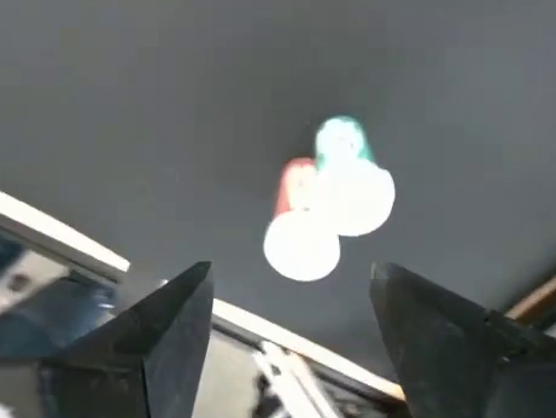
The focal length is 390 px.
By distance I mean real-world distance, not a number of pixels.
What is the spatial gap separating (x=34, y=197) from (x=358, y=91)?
0.188 m

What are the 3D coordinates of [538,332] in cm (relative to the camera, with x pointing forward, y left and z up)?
(6.9, -4.4, -2.1)

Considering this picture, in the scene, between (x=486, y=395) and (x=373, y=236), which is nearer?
(x=486, y=395)

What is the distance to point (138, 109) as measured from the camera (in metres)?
0.188

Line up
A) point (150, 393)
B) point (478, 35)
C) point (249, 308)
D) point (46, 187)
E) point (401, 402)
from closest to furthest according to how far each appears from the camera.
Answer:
point (150, 393)
point (478, 35)
point (46, 187)
point (249, 308)
point (401, 402)

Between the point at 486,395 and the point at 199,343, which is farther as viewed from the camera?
the point at 199,343

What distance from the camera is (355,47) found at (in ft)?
0.554

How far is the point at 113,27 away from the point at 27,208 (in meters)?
0.121

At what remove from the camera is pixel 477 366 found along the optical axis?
0.214 ft

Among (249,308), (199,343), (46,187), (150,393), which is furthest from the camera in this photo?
(249,308)

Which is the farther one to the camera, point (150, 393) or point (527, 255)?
point (527, 255)

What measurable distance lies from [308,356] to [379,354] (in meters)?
0.047

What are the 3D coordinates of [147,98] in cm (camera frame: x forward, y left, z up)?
(18.5, 6.3, 5.3)

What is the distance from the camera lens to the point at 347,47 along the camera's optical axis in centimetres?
16.9

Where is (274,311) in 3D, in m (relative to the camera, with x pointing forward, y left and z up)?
(0.249, 0.003, -0.065)

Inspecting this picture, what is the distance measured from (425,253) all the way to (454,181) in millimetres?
44

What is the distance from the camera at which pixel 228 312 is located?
0.824ft

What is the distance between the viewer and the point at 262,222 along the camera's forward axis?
0.710ft

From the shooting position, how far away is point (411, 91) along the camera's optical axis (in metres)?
0.176

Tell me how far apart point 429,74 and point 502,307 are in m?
0.145

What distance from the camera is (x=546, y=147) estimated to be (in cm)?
18.5

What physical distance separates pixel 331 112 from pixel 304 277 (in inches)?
3.06

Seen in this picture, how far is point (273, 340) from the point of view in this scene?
0.853 ft
